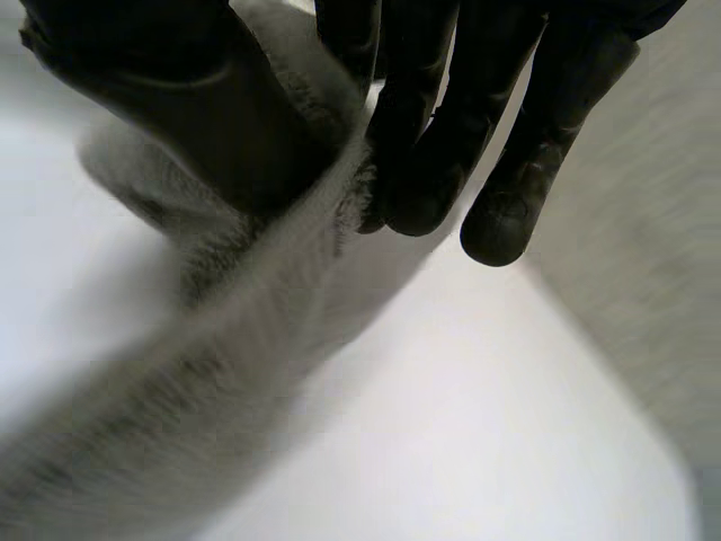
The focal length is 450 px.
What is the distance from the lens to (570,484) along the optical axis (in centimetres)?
40.6

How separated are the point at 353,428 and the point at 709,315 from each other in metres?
0.574

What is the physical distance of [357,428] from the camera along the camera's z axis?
0.285 metres

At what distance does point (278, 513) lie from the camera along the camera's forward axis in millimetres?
220

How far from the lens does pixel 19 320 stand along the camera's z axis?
20.1cm

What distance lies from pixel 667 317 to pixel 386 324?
0.484m

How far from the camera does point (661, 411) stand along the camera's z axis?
0.648 meters

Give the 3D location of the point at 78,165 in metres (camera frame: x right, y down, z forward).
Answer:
(-0.171, -0.062, 0.270)

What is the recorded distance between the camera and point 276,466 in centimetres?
23.4

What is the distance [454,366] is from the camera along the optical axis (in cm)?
39.9

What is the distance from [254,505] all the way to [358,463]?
75mm

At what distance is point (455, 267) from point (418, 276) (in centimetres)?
9.7

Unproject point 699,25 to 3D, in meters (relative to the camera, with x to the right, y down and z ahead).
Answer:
(0.426, -0.300, 0.548)

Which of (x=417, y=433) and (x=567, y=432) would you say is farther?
(x=567, y=432)

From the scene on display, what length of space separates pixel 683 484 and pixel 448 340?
0.473 meters

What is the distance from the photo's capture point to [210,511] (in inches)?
7.88

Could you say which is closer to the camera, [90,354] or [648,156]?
[90,354]

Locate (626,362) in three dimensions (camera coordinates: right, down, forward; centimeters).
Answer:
(40.7, 14.4, 66.2)

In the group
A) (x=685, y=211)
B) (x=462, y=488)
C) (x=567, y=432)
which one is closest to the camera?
(x=462, y=488)

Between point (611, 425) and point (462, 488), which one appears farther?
point (611, 425)

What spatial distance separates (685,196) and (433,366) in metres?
0.463

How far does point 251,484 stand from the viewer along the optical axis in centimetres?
22.0

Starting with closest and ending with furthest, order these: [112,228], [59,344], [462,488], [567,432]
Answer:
[59,344] → [112,228] → [462,488] → [567,432]
